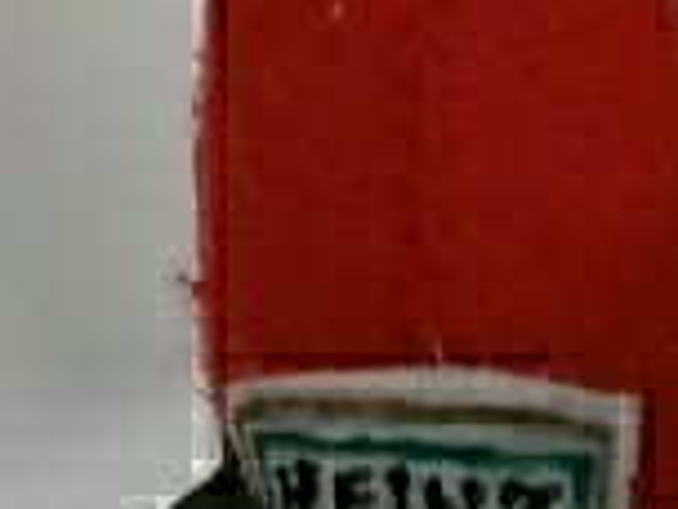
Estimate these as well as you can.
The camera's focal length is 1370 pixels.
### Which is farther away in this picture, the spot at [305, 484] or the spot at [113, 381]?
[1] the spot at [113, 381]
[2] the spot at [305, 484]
1

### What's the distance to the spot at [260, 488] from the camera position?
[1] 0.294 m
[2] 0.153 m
2

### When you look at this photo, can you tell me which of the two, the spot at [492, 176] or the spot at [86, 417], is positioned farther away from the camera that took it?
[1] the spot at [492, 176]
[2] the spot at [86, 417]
2

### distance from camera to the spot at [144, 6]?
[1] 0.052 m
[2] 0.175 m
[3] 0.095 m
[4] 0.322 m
4

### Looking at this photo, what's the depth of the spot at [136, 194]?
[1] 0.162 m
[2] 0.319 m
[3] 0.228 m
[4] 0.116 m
2

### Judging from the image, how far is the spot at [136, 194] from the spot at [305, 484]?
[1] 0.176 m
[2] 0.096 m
1

